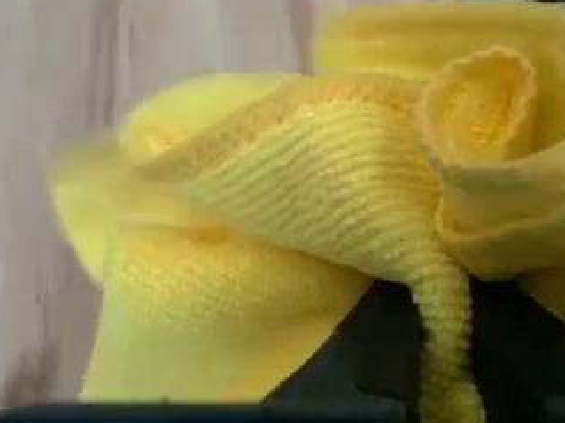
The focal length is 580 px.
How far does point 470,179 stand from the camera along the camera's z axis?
0.255 feet

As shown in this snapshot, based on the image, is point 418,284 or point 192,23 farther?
point 192,23

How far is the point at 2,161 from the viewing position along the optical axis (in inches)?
9.25

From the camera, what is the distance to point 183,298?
0.313 ft

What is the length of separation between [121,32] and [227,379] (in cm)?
22.4

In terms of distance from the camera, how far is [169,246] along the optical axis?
9.8 centimetres

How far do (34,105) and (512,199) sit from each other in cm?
22.0

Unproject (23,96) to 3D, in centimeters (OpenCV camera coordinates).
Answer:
(-10.2, -4.7, 25.0)

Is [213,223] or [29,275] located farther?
[29,275]

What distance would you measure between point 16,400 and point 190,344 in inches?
5.18

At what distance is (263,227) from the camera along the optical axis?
8.8 cm

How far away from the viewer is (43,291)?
21.9 cm

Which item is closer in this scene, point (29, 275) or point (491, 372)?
point (491, 372)

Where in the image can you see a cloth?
(349, 172)

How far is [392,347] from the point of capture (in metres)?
0.068

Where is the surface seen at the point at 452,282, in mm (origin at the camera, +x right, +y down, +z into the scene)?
(24, 10, 80)

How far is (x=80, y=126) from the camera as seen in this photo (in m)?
0.253
